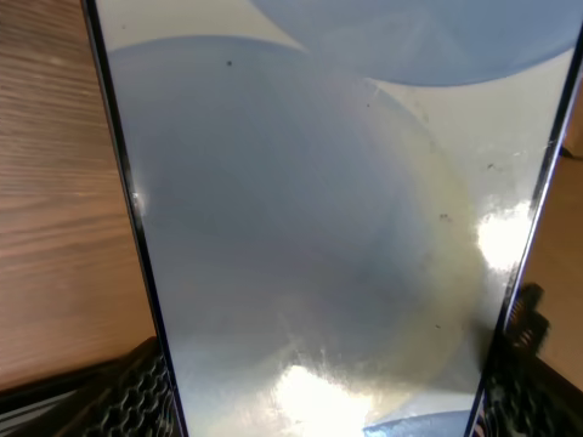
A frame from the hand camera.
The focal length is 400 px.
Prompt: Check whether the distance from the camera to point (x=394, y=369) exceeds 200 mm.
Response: nope

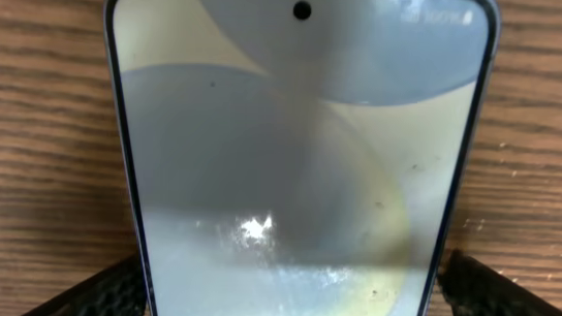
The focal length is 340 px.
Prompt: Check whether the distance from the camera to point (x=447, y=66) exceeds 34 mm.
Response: yep

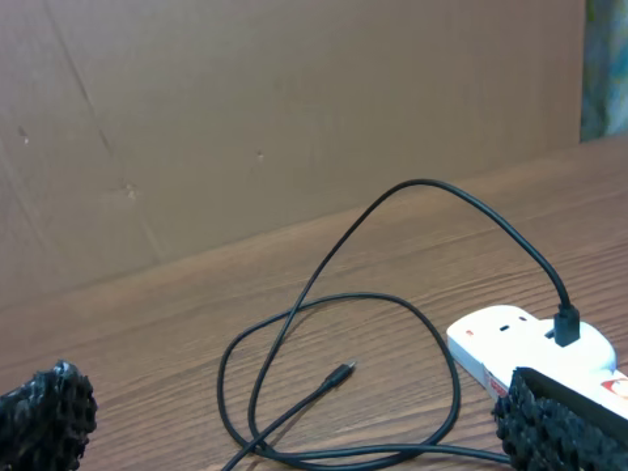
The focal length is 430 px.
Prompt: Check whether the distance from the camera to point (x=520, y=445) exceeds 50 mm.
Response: yep

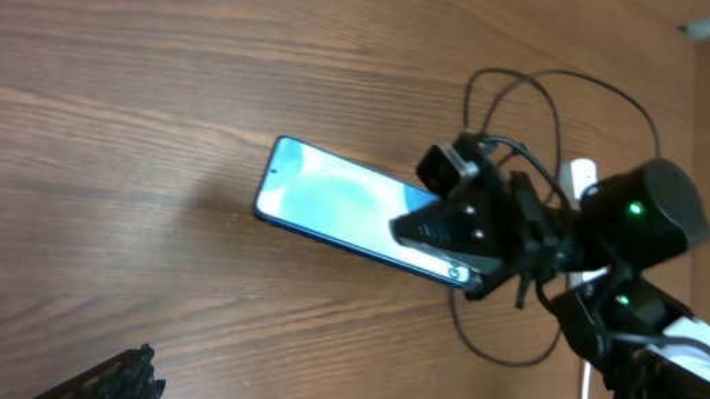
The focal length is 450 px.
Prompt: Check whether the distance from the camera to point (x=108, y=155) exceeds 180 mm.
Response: yep

